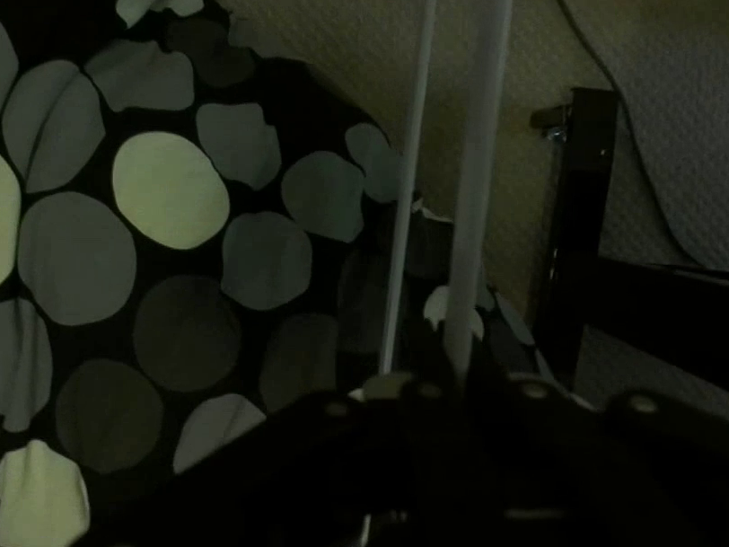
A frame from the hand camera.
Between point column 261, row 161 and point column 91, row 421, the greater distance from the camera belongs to point column 261, row 161.
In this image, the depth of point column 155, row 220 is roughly 0.445 m.
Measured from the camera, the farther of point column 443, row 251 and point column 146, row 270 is point column 443, row 251.
